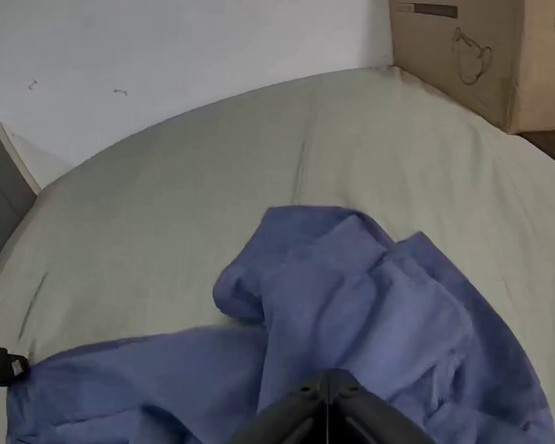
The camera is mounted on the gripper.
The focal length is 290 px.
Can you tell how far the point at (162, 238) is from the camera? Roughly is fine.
15 in

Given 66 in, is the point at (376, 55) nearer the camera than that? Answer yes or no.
yes

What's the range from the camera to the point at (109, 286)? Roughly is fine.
14 in

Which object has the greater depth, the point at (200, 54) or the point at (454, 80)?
the point at (200, 54)

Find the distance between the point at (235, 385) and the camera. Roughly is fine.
7 in

